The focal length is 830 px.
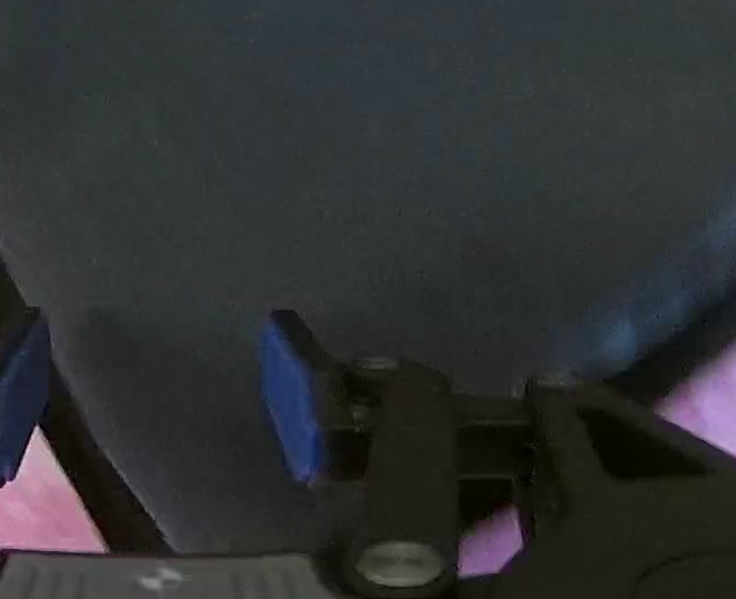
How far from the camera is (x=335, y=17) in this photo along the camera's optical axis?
222 millimetres

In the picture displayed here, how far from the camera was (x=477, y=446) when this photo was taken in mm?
104

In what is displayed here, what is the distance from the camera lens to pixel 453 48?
8.66 inches

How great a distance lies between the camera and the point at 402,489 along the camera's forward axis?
0.080m

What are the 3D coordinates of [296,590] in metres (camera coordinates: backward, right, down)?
(-0.066, -0.005, 0.024)

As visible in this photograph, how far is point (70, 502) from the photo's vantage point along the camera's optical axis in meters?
0.251

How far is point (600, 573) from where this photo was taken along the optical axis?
67 mm

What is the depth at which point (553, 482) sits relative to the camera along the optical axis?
8.5cm

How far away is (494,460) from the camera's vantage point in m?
0.104

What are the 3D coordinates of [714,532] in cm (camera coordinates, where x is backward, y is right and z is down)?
(-7.1, 3.3, 2.3)

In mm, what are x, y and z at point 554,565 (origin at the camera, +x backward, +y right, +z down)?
(-68, 17, 23)

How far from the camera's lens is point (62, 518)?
24.9cm
